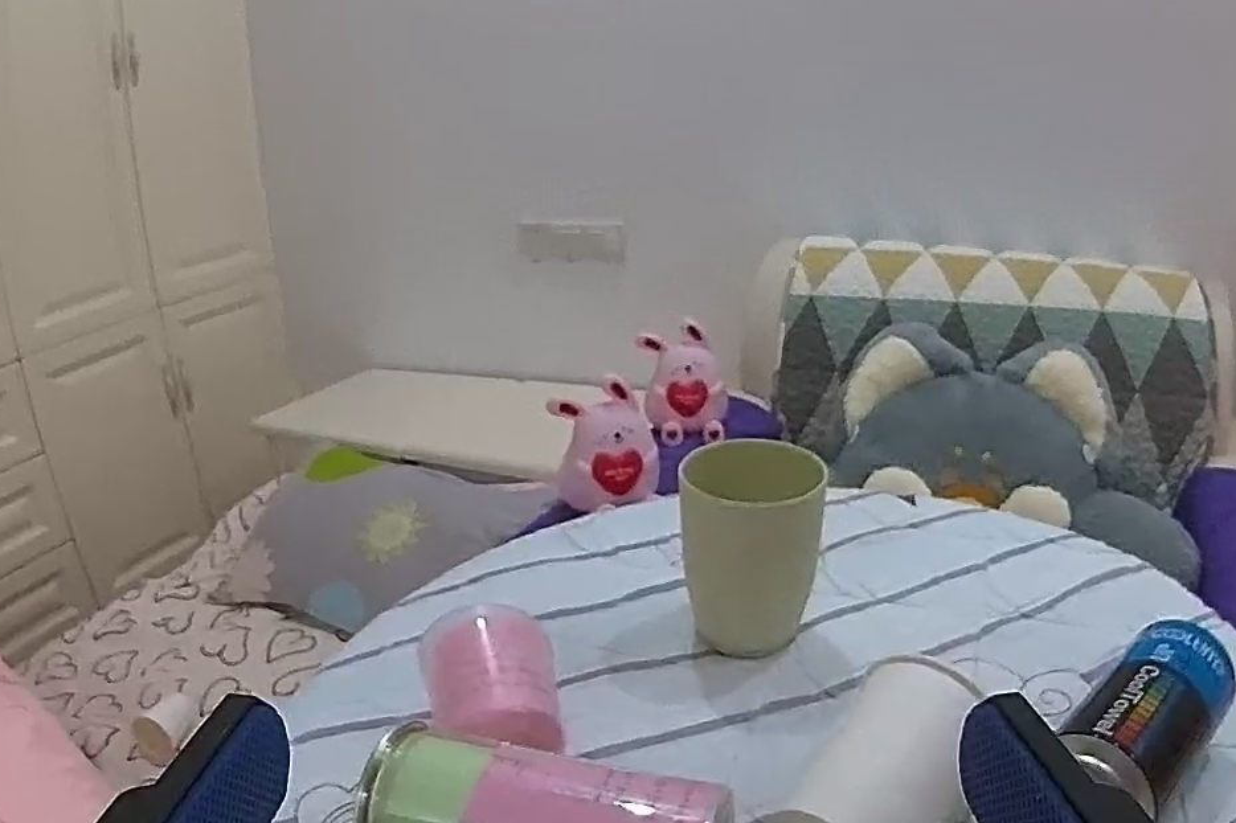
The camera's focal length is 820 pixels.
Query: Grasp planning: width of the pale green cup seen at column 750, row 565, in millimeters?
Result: 71 millimeters
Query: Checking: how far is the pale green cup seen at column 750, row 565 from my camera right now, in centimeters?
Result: 41.2 centimeters
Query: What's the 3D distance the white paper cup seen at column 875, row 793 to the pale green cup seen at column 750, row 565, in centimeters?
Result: 15.9 centimeters
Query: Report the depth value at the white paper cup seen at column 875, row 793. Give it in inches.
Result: 10.7 inches
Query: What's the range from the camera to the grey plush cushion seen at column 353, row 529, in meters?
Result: 1.273 meters
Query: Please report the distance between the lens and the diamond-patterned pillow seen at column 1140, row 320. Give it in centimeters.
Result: 97.4 centimeters
